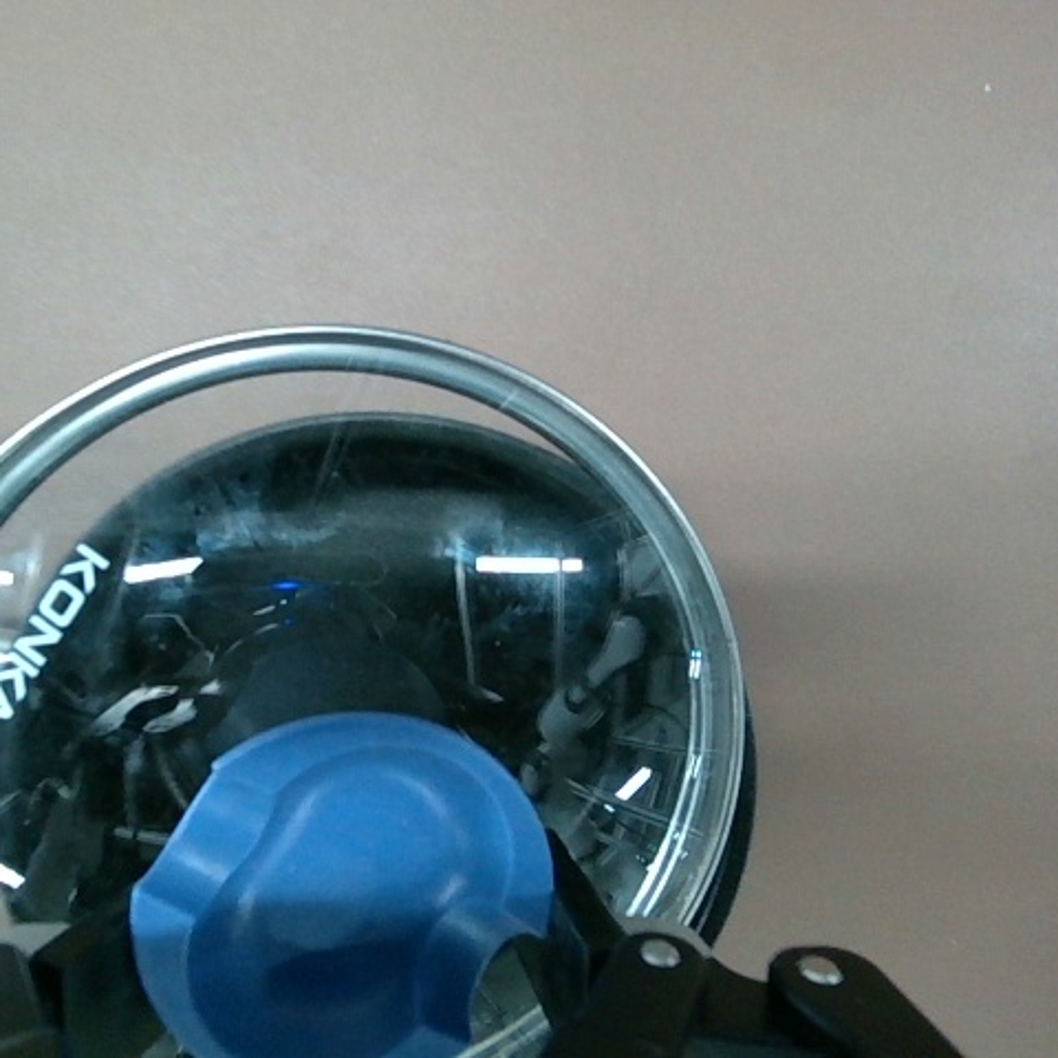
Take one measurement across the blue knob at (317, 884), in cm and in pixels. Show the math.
True size ≈ 6.0 cm
Endpoints: (135, 884), (552, 884)
Apparent size = 552 − 135 = 417 px
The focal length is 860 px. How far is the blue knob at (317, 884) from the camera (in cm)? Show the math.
Depth = focal length × true size ÷ apparent size = 860 × 6.0 ÷ 417 = 12.4 cm
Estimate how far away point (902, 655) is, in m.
0.273
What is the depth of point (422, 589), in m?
0.166
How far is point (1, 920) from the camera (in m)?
0.162
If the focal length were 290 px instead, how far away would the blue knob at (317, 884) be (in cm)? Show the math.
Depth = focal length × true size ÷ apparent size = 290 × 6.0 ÷ 417 = 4.2 cm
